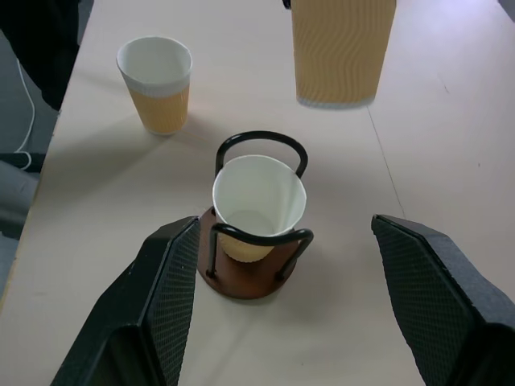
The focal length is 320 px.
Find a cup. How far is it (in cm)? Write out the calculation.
Position in the image: (154, 63)
Opposite edges: (144, 37), (182, 125)
Span in the image = sqrt((182 - 144)**2 + (125 - 37)**2) = 96 px
Actual span ~ 10.0 cm
Distance from the camera = focal length * actual span / span in the image = 320 * 10.0 / 96 = 33.3 cm
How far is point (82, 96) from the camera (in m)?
0.39
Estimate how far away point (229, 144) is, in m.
0.24
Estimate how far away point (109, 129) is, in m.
0.37
